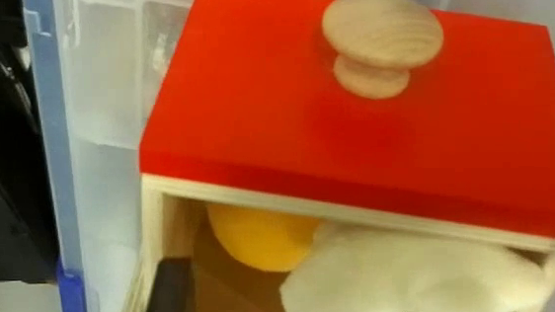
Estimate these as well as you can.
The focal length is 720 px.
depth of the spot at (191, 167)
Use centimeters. 18.2 centimeters
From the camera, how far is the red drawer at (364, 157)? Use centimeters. 18.8 centimeters
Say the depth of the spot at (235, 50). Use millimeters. 212 millimeters
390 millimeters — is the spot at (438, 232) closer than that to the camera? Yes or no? yes
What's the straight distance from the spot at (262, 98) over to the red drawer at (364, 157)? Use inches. 1.3 inches
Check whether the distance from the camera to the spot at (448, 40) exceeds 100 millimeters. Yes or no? yes
